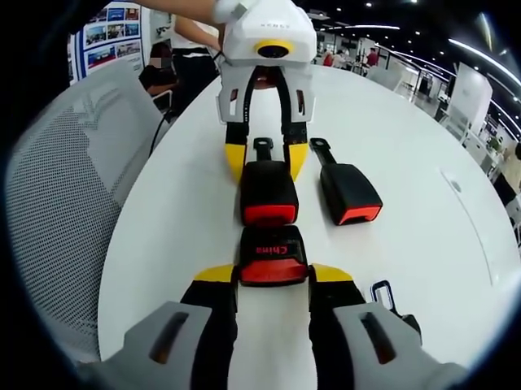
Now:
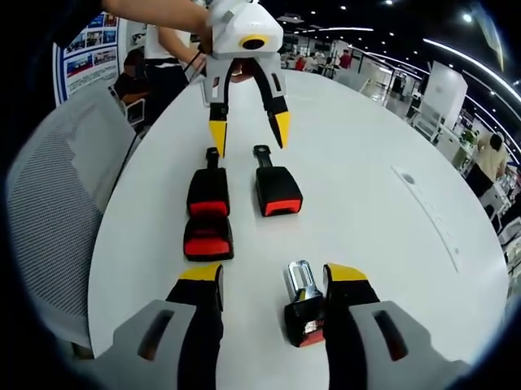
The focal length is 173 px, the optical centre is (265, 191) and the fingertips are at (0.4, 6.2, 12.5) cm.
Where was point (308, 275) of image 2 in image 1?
[388, 298]
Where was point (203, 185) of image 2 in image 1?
[261, 183]
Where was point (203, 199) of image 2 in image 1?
[264, 201]
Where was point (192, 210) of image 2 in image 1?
[248, 214]
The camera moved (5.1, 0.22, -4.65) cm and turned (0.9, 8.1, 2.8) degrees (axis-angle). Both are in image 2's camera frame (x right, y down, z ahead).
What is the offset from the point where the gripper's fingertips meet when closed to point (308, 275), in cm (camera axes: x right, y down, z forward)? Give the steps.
Same point in image 1: (388, 298)
Lens distortion: too large to triangulate
Estimated depth ≈ 16.3 cm
Right of the camera ≈ 4.5 cm
Down from the camera ≈ 8.9 cm
From the fingertips = (right, down, depth) − fingertips = (4.5, 8.9, 16.3) − (0.4, 6.2, 12.5) = (4.1, 2.7, 3.8) cm
Between the fingers? no
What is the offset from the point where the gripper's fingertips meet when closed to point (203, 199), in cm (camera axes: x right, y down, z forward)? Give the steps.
Same point in image 1: (264, 201)
Lens distortion: too large to triangulate
Estimated depth ≈ 18.7 cm
Right of the camera ≈ -7.1 cm
Down from the camera ≈ 0.9 cm
From the fingertips = (right, down, depth) − fingertips = (-7.1, 0.9, 18.7) − (0.4, 6.2, 12.5) = (-7.5, -5.3, 6.2) cm
Between the fingers? no
